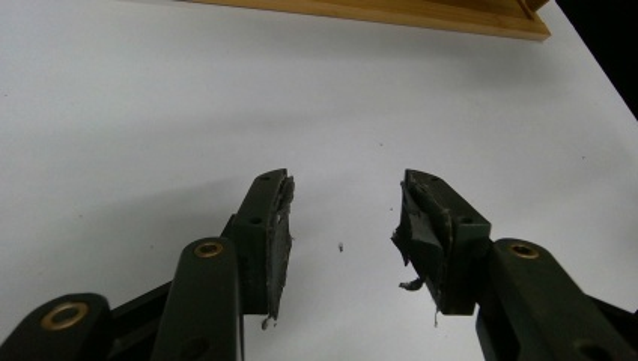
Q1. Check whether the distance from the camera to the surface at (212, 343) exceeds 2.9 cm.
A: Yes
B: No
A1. A

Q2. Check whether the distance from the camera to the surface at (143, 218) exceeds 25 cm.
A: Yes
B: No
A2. B

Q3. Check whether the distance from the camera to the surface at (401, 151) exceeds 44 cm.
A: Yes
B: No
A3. B

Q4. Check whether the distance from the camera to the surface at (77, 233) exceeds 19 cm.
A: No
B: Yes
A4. A

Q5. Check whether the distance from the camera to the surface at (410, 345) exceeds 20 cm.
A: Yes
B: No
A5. B

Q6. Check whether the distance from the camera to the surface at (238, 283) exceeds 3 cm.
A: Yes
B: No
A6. A

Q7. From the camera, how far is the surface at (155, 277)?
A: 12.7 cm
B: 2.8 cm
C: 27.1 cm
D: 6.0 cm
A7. A

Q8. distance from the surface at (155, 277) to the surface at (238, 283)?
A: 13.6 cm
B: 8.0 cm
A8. B

